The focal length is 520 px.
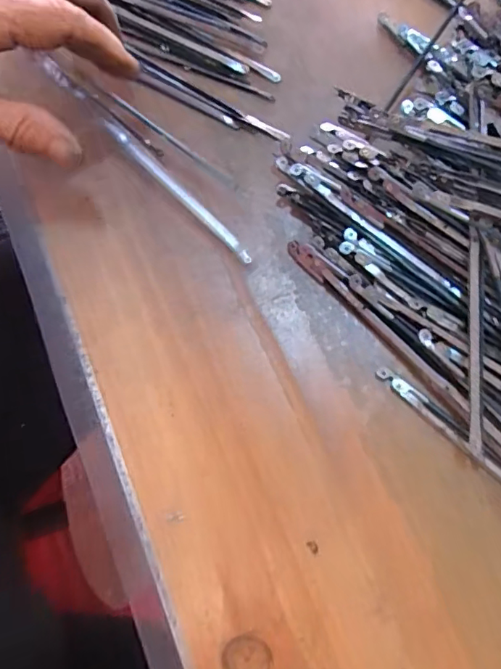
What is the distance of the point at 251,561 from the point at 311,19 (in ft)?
0.983

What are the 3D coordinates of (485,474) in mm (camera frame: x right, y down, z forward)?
(112, 64, 246)

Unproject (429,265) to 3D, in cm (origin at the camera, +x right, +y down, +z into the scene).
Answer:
(8.8, -3.4, 24.2)

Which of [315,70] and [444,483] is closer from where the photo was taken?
[444,483]

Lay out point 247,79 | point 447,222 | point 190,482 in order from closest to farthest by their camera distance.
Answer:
1. point 447,222
2. point 190,482
3. point 247,79

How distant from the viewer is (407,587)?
0.244m

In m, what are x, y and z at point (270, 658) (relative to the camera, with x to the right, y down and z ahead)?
(0.011, 0.131, 0.247)

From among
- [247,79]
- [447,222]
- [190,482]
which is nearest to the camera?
[447,222]

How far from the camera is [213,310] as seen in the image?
27.6 cm

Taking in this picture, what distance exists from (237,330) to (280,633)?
131mm

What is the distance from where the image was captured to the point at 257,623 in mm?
249

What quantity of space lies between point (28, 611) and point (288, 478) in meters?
0.201

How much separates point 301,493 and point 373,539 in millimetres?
37

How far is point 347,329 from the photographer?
26.5 centimetres

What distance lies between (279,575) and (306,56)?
0.278 m

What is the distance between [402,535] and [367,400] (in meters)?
0.060

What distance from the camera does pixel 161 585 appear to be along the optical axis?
26.0 centimetres

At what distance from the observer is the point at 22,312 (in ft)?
1.240

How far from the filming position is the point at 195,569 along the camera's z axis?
25.7 centimetres

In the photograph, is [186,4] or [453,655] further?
[186,4]

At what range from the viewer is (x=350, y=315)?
26.5cm

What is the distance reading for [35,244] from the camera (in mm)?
291

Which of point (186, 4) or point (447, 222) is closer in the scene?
point (447, 222)
